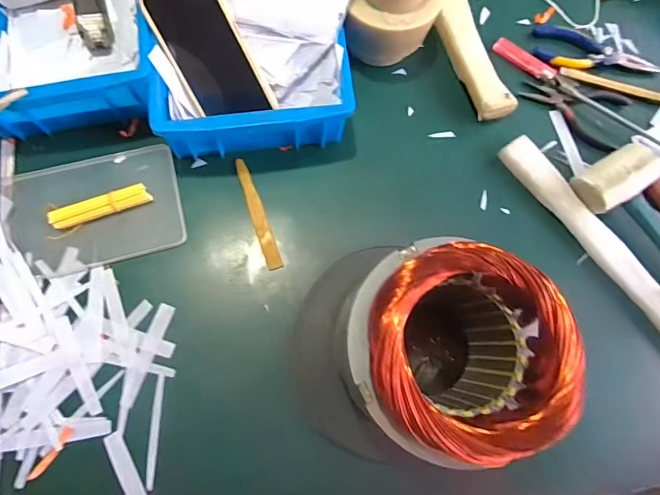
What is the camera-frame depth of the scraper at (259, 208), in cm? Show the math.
Edge pixels: (237, 158), (277, 269)
Actual size parallel to the image plane ≈ 12.8 cm
Apparent size = sqrt((277 - 237)^2 + (269 - 158)^2) = 118 px
Focal length ≈ 440 px
Depth = focal length * actual size / apparent size = 440 * 12.8 / 118 = 47.7 cm
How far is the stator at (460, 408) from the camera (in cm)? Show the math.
Edge pixels: (347, 352), (585, 352)
Actual size parallel to the image plane ≈ 19.2 cm
Apparent size = 585 - 347 = 238 px
Depth = focal length * actual size / apparent size = 440 * 19.2 / 238 = 35.5 cm
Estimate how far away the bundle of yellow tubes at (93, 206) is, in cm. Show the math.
Edge pixels: (48, 223), (148, 191)
Actual size parallel to the image plane ≈ 11.0 cm
Apparent size = sqrt((148 - 48)^2 + (223 - 191)^2) = 105 px
Depth = focal length * actual size / apparent size = 440 * 11.0 / 105 = 46.1 cm
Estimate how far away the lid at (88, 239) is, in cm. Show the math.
Edge pixels: (0, 206), (182, 206)
Actual size parallel to the image plane ≈ 19.7 cm
Apparent size = 182 - 0 = 182 px
Depth = focal length * actual size / apparent size = 440 * 19.7 / 182 = 47.6 cm
